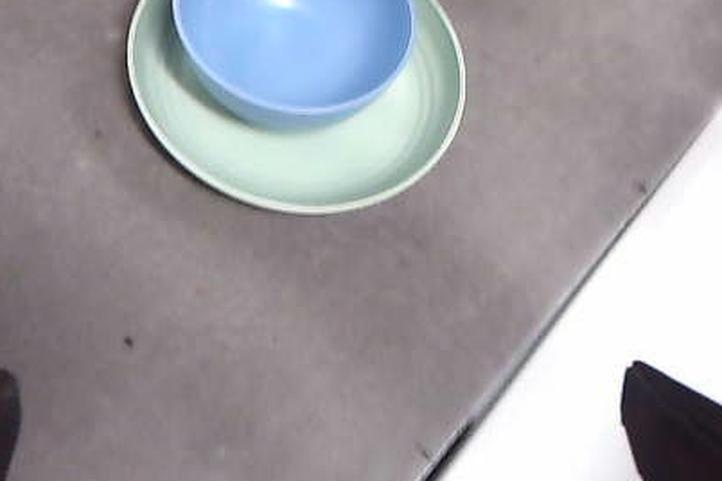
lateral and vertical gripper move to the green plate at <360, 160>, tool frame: right by 0.8 inches, down by 3.1 inches
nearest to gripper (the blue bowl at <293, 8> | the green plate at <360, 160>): the green plate
